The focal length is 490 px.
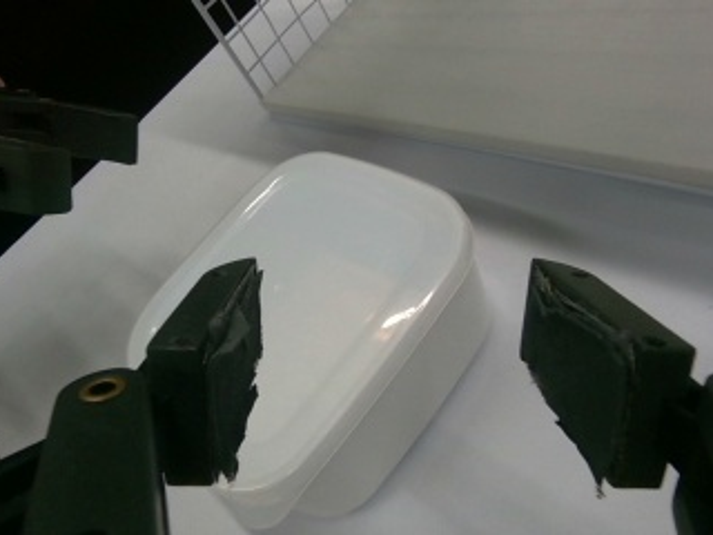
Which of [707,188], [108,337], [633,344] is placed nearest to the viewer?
[633,344]

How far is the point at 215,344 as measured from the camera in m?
0.074

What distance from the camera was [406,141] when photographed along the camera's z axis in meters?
0.295

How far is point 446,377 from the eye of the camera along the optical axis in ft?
0.642

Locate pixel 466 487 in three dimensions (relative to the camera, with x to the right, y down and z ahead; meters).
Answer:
(0.041, 0.081, 0.178)

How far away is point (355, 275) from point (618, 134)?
0.139 meters

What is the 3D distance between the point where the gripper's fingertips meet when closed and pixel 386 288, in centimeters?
4.8

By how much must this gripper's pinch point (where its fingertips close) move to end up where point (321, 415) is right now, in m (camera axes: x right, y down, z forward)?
(-0.018, 0.036, 0.032)

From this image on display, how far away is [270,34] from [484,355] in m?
0.371

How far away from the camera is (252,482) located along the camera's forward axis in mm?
141

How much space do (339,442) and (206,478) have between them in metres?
0.077

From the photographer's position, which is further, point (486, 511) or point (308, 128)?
point (308, 128)

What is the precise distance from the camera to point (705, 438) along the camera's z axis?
6.1 cm

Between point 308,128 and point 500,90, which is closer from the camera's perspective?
point 500,90

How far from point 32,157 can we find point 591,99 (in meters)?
0.235

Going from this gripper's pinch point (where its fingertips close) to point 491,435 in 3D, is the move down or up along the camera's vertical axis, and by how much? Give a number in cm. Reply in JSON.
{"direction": "down", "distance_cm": 5.6}

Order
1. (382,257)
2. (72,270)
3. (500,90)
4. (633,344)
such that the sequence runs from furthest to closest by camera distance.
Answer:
(72,270) → (500,90) → (382,257) → (633,344)

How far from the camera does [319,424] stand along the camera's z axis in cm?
14.3

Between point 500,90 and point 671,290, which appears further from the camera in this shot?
point 500,90

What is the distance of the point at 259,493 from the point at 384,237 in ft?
0.301

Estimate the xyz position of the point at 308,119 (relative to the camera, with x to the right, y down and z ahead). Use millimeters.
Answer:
(-34, -105, 343)

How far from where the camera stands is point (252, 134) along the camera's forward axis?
1.219 feet

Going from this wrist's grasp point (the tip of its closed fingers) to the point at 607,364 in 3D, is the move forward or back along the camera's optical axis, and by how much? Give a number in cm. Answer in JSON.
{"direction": "back", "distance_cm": 4.0}

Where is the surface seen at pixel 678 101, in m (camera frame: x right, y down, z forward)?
(0.141, -0.072, 0.211)

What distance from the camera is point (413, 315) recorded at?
0.150 metres

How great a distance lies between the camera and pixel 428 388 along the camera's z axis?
191mm
